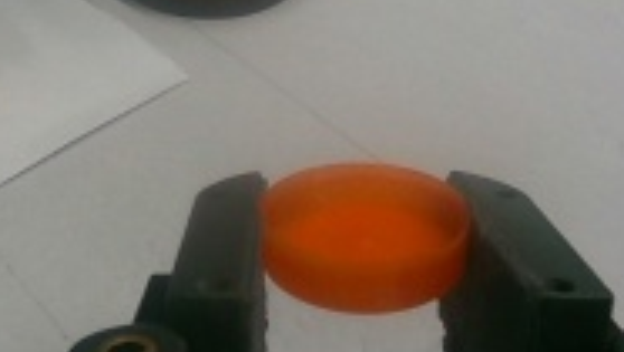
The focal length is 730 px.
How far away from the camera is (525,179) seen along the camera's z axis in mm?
199

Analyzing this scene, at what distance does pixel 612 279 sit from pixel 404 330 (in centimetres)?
5.5

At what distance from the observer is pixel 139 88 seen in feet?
0.682

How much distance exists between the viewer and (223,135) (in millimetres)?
198

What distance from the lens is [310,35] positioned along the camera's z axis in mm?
234

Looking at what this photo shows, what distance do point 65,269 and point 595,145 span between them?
0.485ft

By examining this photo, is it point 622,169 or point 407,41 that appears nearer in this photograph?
point 622,169

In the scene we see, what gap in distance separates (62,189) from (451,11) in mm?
144

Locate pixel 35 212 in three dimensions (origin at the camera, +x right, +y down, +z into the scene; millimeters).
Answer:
(-67, 9, 173)

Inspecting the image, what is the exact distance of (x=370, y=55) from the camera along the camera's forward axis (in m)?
0.231

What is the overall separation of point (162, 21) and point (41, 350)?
11.9 centimetres

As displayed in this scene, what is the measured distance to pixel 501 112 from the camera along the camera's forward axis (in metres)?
0.217

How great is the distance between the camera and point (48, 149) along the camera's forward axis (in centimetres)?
18.8

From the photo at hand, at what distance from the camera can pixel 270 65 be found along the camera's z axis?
0.728 ft

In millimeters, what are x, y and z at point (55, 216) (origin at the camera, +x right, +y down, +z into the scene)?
(-62, 10, 173)

